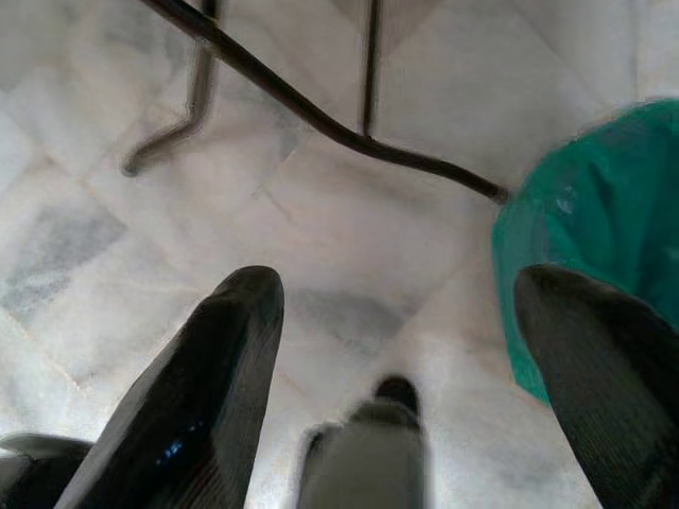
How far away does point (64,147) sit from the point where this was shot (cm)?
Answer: About 82.2 cm from the camera.
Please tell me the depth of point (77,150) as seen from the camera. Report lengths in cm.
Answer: Roughly 81.4 cm.
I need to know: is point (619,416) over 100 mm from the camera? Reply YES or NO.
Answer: NO
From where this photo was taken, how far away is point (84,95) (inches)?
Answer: About 33.4 in from the camera.
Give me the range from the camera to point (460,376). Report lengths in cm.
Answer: Looks like 61.0 cm.
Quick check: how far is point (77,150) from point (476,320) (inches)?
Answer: Roughly 30.9 in in a straight line.
